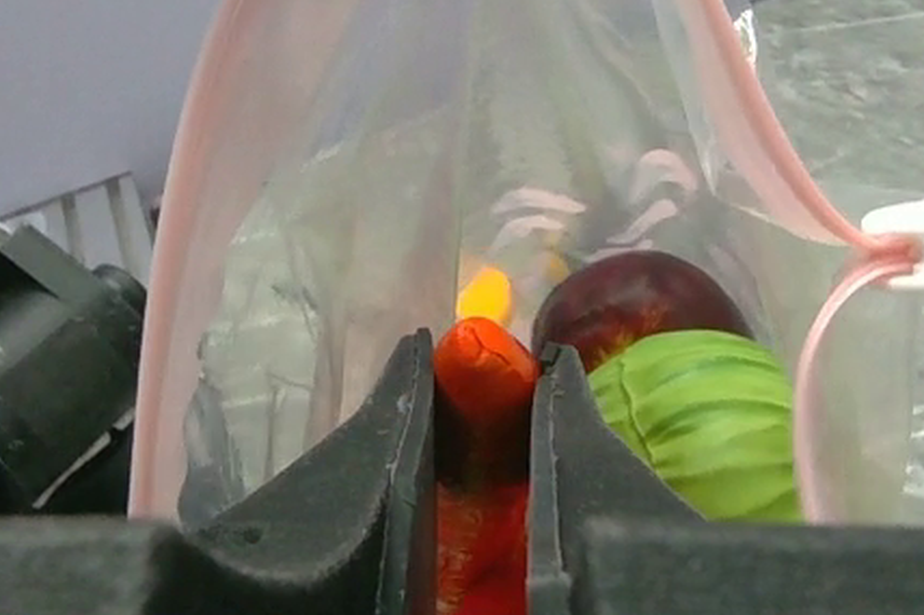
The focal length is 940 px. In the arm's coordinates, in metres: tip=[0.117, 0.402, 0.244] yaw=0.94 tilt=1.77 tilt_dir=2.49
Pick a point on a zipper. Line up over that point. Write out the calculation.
Zipper: pixel (249, 57)
Going straight down, the gripper lands at: (496, 363)
Offset right in the picture ≈ -0.019 m
Offset up in the picture ≈ -0.006 m, ignoring height (the point only appears above the landing spot because of the viewpoint)
Picture right, in the arm's axes = (cos(yaw), sin(yaw)) = (cos(0.94), sin(0.94)) = (0.590, 0.808)
Picture up, in the arm's axes = (-sin(yaw), cos(yaw)) = (-0.808, 0.590)
Move = offset right × picture right + offset up × picture up = -0.019 × (0.590, 0.808) + (-0.006) × (-0.808, 0.590) = (-0.006, -0.019) m
Target = tip + move = (0.117, 0.402) + (-0.006, -0.019) = (0.111, 0.383) m
Distance to move = √((-0.006)² + (-0.019)²) = 0.01992 m
Lined up before moving (within 0.02 m)? 0.01992 < 0.02, so yes
